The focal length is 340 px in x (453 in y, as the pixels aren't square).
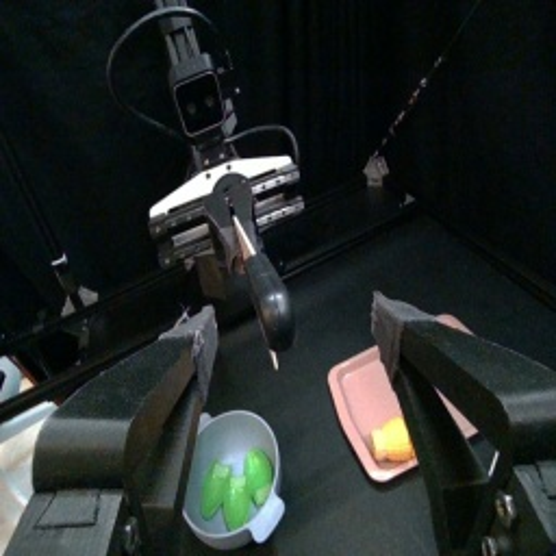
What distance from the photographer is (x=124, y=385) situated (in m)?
0.085

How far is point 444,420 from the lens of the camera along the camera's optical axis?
11.2 cm

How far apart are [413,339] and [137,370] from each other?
0.084 m

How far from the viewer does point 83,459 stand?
0.070 meters

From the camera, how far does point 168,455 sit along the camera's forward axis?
0.354 ft

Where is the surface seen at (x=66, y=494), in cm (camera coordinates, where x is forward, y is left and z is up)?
(7.1, 4.4, -3.4)

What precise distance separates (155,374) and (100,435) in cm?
2.0

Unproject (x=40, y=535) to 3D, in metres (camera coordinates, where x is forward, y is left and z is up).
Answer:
(0.066, 0.046, -0.037)

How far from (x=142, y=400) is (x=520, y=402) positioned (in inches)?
3.35

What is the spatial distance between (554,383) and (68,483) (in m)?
0.110

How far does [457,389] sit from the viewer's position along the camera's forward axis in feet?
0.292

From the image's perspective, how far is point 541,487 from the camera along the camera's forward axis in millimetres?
69

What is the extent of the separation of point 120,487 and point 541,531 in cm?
8.4

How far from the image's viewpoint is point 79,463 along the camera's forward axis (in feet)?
0.231

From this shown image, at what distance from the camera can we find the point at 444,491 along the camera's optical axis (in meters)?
0.101

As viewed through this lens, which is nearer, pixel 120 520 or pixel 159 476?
pixel 120 520

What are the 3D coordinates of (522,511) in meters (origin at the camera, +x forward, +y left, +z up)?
(0.069, -0.050, -0.036)

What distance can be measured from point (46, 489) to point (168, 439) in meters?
0.042

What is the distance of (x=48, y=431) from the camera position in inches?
2.84
